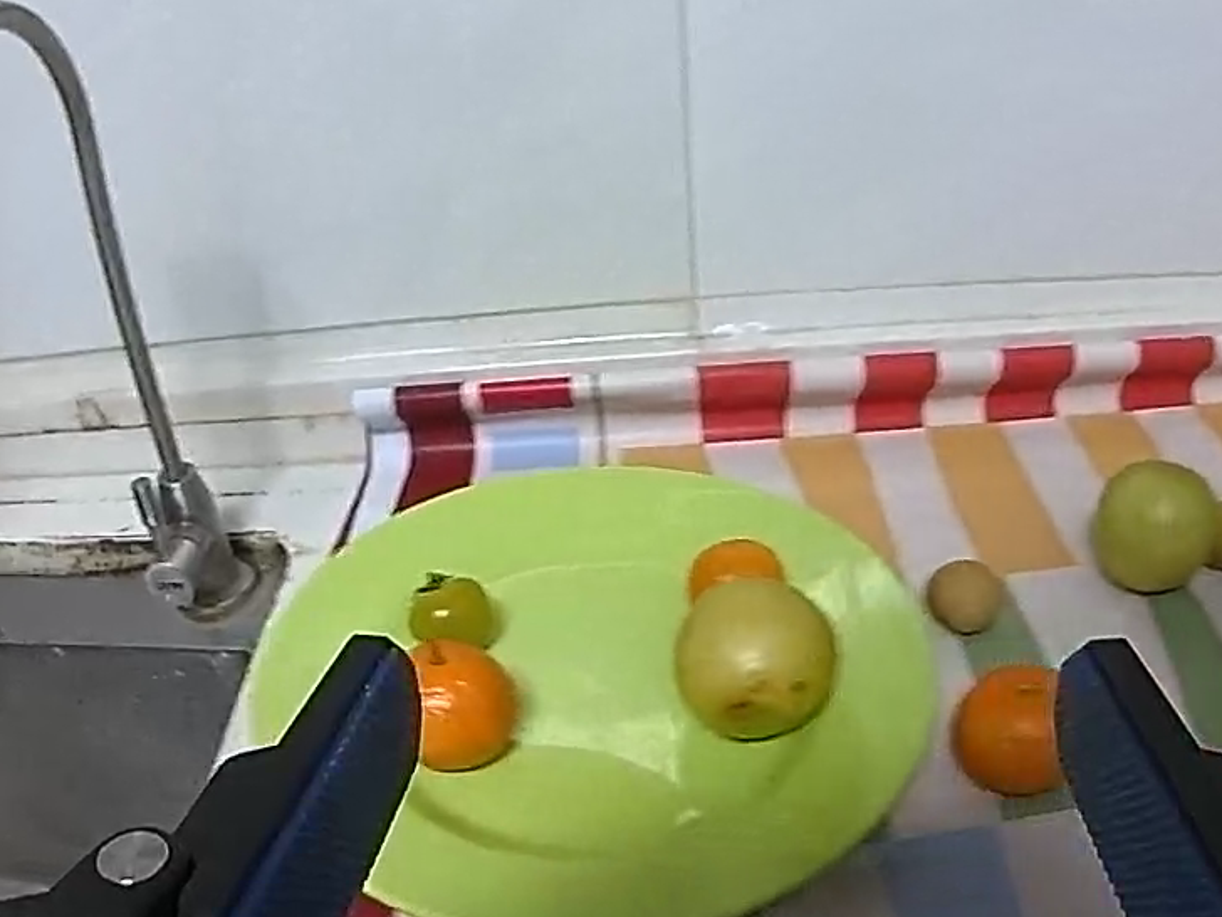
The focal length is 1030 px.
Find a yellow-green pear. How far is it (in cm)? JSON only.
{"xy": [754, 662], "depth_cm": 28.4}
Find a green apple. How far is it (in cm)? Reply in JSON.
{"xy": [1157, 528], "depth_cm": 34.6}
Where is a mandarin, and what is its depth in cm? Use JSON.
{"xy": [469, 704], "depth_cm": 27.8}
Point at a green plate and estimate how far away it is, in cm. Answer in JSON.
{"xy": [616, 855], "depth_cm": 25.8}
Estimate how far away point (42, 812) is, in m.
0.29
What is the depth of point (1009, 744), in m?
0.27
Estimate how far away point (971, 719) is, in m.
0.28
